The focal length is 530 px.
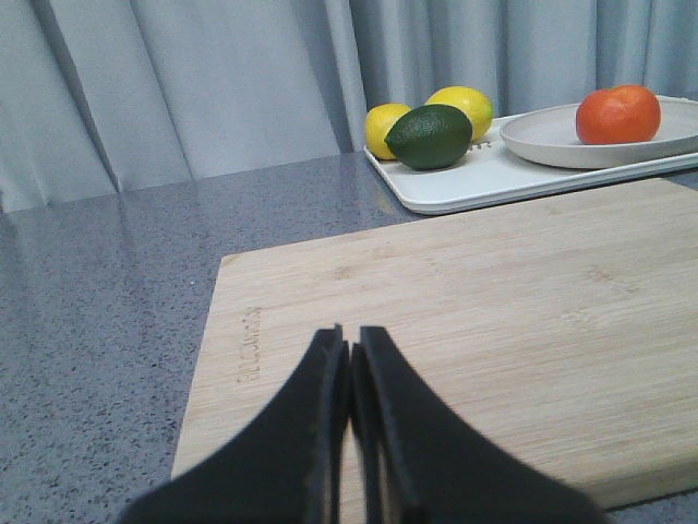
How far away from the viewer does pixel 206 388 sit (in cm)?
24.0

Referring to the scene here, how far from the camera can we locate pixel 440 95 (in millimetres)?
617

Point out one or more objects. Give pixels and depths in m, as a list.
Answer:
- wooden cutting board [469, 307]: 0.271 m

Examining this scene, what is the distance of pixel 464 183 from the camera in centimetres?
49.4

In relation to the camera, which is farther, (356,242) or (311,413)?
(356,242)

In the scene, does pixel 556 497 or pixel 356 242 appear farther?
pixel 356 242

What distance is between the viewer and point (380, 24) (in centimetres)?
66.8

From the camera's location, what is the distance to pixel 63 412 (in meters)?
0.267

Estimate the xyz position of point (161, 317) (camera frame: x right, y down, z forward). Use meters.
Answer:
(-0.121, 0.051, 0.345)

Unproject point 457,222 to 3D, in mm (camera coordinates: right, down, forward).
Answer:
(76, -11, 379)

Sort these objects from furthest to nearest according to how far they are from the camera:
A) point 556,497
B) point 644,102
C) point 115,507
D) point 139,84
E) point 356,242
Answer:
point 139,84
point 644,102
point 356,242
point 115,507
point 556,497

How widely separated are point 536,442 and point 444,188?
1.072ft

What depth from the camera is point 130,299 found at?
14.84 inches

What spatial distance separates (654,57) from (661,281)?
57.9 cm

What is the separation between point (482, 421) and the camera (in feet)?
0.647

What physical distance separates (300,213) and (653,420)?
35.3 centimetres

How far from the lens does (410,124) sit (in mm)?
524

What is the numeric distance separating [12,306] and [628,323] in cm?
40.6
